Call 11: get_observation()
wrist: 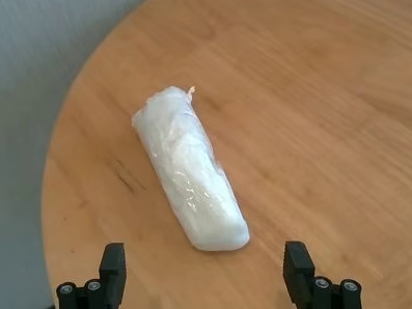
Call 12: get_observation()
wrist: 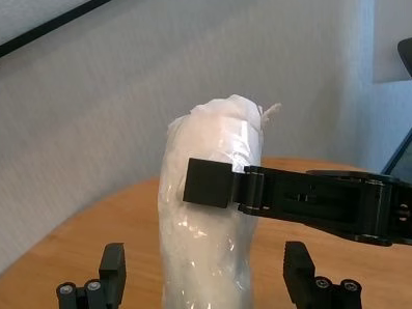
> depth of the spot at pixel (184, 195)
16.8 cm
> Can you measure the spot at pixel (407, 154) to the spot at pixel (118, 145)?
140.2 cm
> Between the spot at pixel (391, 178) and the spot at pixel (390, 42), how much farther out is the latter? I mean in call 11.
7.8 cm
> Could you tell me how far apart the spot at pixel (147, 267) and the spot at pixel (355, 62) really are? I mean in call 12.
91.6 cm
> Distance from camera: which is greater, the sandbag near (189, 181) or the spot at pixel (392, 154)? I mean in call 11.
The spot at pixel (392, 154)
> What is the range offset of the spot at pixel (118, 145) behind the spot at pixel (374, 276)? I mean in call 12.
21.4 cm
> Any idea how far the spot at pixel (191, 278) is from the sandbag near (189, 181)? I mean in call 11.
6.3 cm
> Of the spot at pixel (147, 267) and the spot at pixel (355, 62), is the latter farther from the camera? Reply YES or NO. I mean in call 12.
YES
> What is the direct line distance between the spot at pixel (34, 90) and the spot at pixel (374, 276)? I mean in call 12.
41.5 cm
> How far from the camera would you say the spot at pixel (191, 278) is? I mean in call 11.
26.9 cm
